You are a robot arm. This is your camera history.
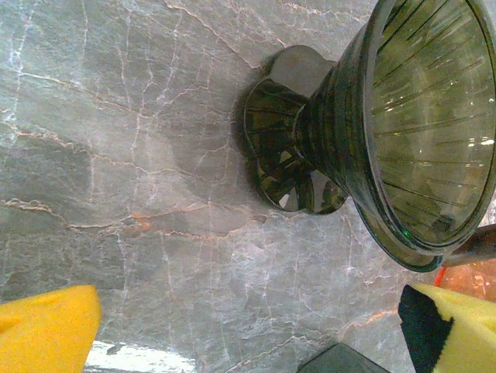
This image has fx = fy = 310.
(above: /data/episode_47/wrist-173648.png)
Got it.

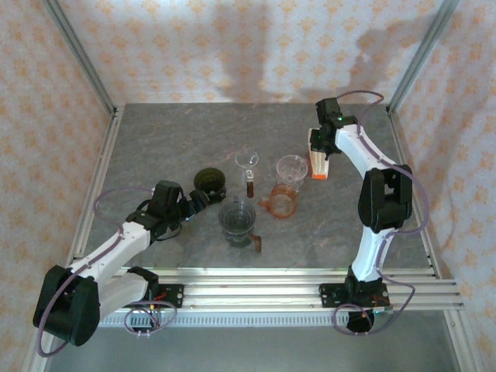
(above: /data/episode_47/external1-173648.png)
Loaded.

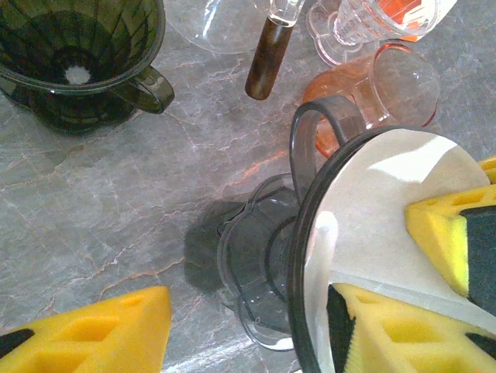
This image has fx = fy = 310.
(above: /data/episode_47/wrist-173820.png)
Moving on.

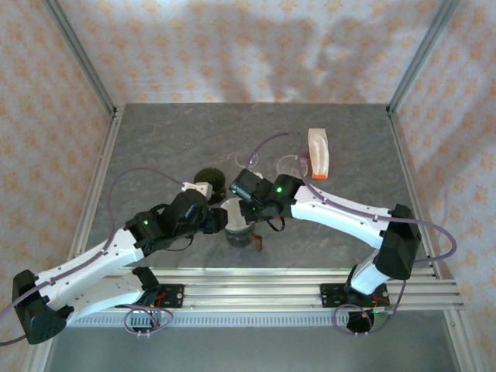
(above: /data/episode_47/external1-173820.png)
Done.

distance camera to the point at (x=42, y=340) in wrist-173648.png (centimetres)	7
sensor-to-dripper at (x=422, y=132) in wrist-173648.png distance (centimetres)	16
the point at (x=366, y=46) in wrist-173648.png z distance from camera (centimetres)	9
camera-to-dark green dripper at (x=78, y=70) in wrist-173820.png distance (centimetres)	23
